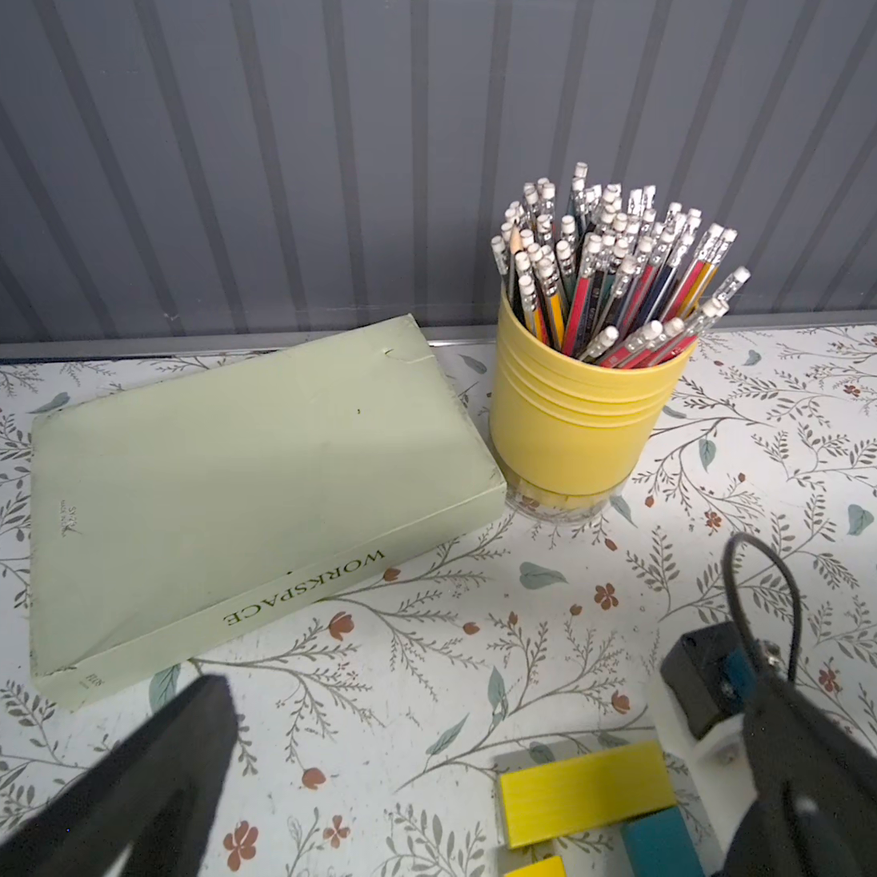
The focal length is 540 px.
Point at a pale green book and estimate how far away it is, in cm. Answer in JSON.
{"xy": [234, 488], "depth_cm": 34.1}
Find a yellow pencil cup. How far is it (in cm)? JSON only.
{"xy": [575, 414], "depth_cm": 29.9}
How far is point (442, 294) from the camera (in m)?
0.523
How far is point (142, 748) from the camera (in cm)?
7.4
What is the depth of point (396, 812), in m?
0.277
